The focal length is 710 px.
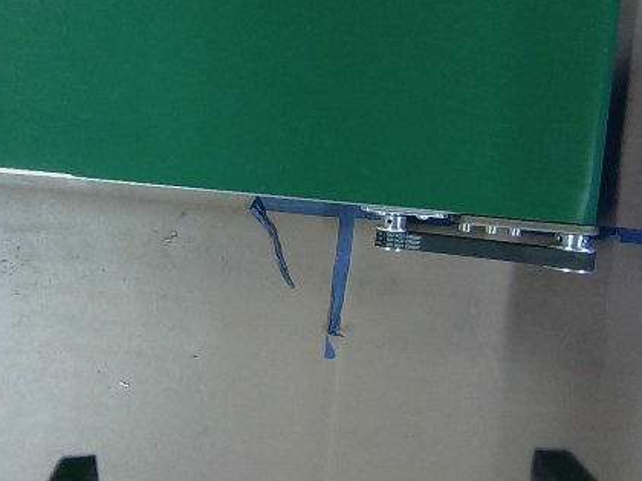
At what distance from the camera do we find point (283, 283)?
1.573 feet

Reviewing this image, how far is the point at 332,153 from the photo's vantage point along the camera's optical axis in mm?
403

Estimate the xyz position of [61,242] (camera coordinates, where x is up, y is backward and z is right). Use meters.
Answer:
(-0.001, -0.470, -0.175)

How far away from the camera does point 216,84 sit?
0.40 metres

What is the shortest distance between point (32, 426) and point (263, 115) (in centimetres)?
27.2

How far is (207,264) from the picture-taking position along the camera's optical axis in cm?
47.6

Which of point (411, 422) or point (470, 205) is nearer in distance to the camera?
point (470, 205)

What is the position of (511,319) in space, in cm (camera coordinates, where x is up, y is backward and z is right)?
(-5.3, -48.9, 12.6)

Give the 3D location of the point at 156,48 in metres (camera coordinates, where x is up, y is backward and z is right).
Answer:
(0.109, -0.394, -0.093)

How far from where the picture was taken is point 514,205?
41.1cm

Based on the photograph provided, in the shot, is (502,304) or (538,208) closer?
(538,208)

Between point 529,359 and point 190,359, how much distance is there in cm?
22.7

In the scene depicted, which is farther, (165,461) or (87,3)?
(165,461)

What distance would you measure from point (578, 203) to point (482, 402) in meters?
0.16

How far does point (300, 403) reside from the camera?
48.7 cm

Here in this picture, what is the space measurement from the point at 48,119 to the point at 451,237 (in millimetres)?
243

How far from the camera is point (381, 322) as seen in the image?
19.09 inches

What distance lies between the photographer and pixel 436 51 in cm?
40.1

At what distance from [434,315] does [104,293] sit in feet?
0.73

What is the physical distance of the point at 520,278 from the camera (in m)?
0.49

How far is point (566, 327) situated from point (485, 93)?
17.9 cm
